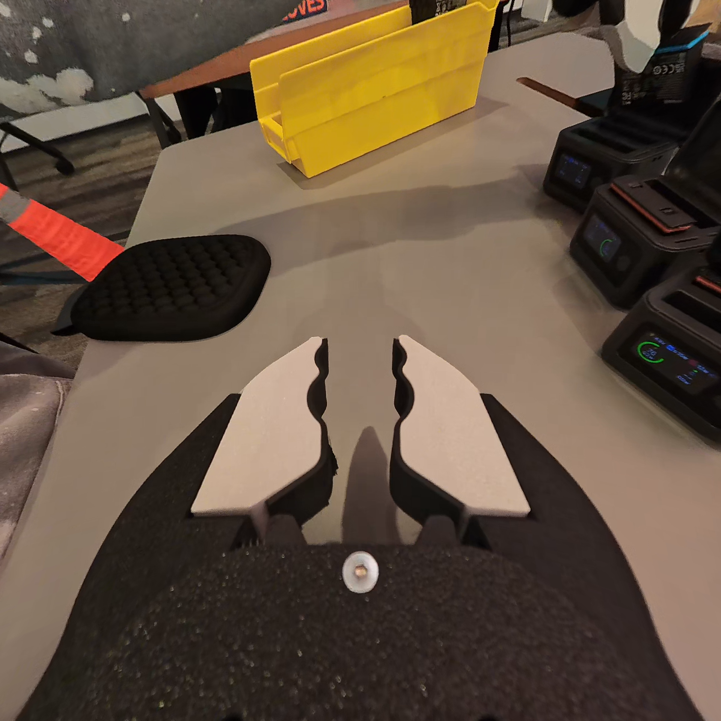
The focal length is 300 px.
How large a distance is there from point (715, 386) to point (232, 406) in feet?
0.675

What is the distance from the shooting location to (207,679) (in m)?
0.039

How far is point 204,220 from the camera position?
0.370 meters

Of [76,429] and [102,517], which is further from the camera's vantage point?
[76,429]

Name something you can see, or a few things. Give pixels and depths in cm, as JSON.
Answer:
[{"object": "grey table", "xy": [390, 253], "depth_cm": 27.8}, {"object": "red-edged battery", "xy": [655, 210], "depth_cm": 17.6}, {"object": "held battery", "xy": [659, 74], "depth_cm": 21.2}]

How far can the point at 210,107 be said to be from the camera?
1.016m

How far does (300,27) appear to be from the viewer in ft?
1.562

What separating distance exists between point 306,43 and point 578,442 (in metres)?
0.502

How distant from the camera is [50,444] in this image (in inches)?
8.65

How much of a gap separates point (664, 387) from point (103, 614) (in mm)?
231

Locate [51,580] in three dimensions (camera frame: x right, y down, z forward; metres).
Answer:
(-0.172, 0.122, 0.168)

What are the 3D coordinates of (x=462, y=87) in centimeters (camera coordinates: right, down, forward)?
(13.4, -35.8, 39.6)

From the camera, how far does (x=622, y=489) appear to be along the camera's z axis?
149 mm

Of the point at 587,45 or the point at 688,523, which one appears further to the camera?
the point at 587,45

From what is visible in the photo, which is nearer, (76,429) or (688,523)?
(688,523)

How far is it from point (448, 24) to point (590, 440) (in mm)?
447

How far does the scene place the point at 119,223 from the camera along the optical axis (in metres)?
1.894

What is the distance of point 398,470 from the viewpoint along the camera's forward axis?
72 millimetres
